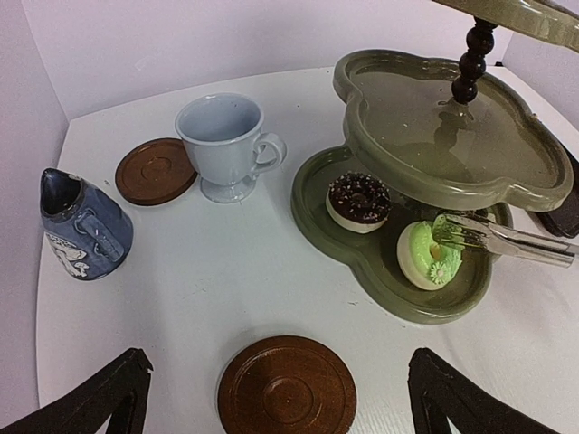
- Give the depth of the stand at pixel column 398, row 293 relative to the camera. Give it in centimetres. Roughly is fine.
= 27
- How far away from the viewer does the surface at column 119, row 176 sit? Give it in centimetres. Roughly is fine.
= 35
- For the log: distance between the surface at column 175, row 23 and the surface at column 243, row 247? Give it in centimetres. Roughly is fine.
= 38
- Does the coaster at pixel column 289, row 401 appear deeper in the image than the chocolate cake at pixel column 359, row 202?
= nope
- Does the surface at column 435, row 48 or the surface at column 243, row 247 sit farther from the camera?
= surface at column 435, row 48
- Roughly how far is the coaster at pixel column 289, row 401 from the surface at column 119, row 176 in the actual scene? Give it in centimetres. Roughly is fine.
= 32
